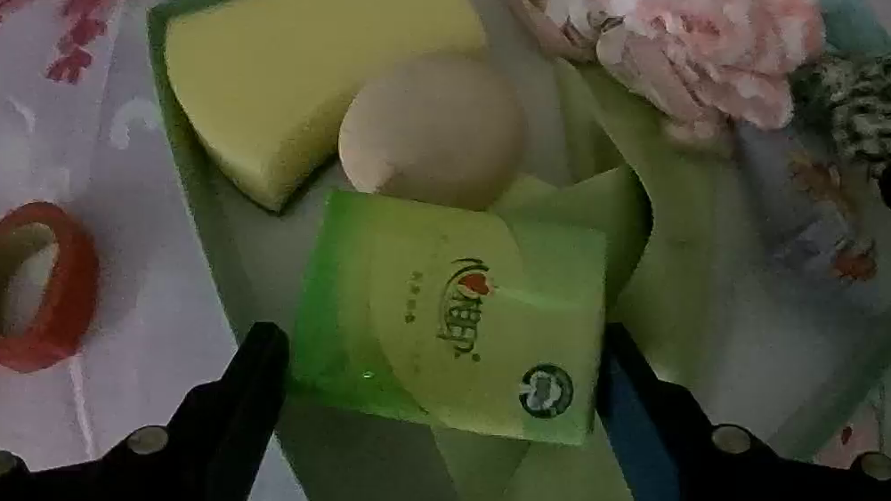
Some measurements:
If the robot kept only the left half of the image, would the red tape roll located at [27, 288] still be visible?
yes
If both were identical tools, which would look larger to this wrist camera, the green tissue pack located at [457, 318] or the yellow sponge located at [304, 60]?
the green tissue pack
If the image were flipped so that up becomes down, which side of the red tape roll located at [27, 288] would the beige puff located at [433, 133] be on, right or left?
right
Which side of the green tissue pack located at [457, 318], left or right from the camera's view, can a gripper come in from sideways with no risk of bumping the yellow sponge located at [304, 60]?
right
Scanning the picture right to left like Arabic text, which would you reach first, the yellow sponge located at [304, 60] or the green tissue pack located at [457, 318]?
the green tissue pack
